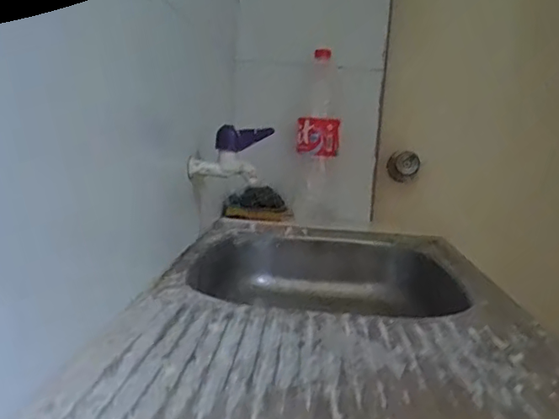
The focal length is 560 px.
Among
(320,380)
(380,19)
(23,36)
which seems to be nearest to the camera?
(320,380)

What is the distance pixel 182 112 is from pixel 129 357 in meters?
0.438

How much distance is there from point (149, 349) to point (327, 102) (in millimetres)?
738

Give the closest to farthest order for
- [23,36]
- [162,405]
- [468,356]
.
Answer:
[162,405] < [468,356] < [23,36]

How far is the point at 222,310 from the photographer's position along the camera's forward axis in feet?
1.866

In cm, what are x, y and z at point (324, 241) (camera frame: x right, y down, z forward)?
(7.9, 5.5, 98.5)

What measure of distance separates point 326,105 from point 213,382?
77.1 cm

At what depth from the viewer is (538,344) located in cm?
51.2

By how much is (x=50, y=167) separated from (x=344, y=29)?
0.710m

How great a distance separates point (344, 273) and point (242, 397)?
23.96 inches

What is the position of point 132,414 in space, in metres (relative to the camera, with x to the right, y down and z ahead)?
(-0.094, 0.131, 0.359)

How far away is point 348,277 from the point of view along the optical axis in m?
0.985

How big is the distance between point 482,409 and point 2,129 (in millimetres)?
633

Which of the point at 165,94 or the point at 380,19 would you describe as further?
the point at 380,19

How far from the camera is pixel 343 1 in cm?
118.7

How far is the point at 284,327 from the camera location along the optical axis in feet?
1.741

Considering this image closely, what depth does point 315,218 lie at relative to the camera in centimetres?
113.7

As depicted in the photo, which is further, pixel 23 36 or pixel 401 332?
pixel 23 36

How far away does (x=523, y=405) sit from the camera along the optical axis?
40.7 centimetres

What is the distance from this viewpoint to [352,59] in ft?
3.824

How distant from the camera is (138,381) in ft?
1.332

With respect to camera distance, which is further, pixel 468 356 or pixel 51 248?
pixel 51 248

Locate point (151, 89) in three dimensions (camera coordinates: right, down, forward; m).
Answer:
(-0.170, -0.160, 0.750)
